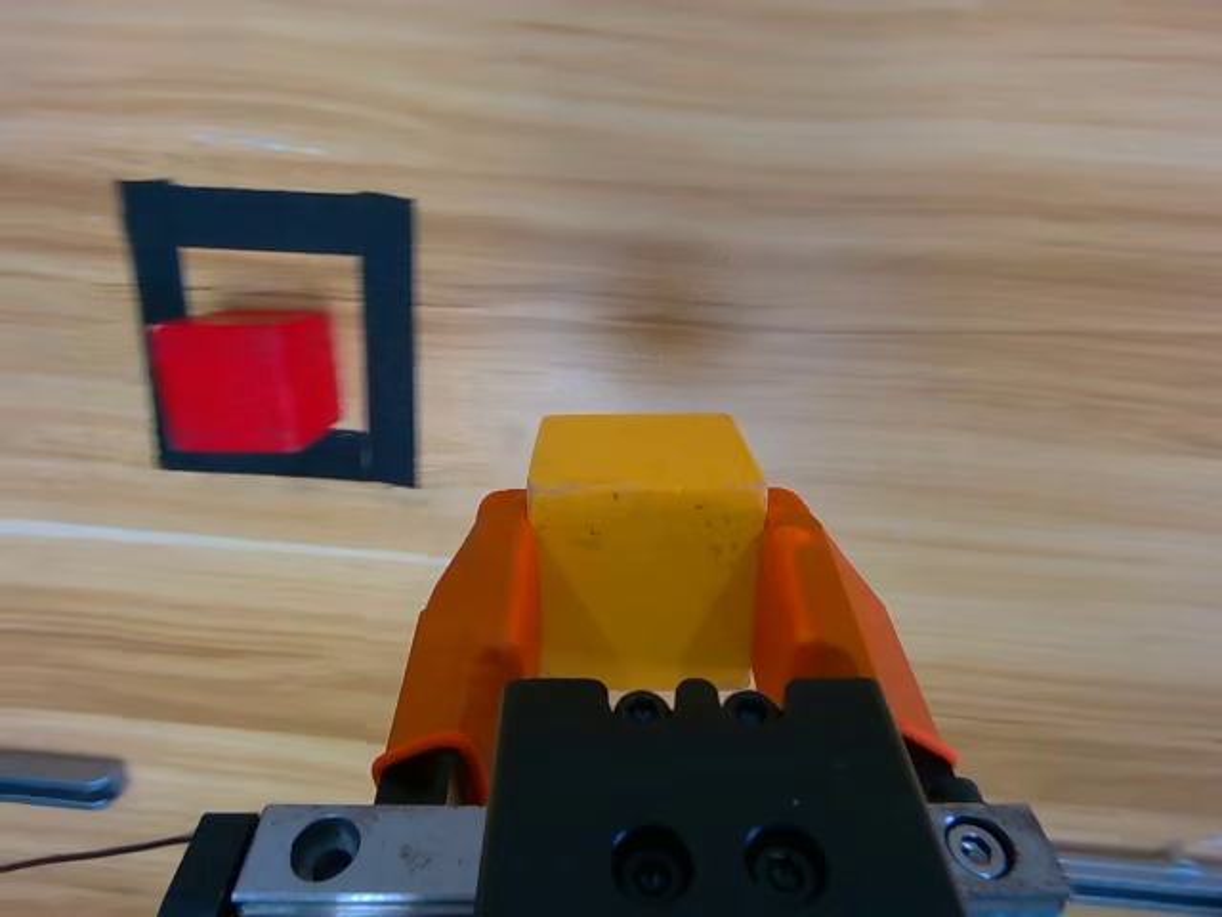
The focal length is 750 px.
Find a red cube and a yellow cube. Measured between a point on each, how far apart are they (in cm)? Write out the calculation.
Red cube: at (249, 383), depth ≈ 22.7 cm
Yellow cube: at (646, 505), depth ≈ 12.6 cm
Gap in the image plane ≈ 12.1 cm
Depth gap = 22.7 - 12.6 = 10.1 cm
Distance = √(gap in the image plane² + depth gap²) = √(12.1² + 10.1²) = 15.8 cm
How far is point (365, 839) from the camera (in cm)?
7.7
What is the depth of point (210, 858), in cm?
7.5
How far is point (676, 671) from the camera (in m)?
0.140
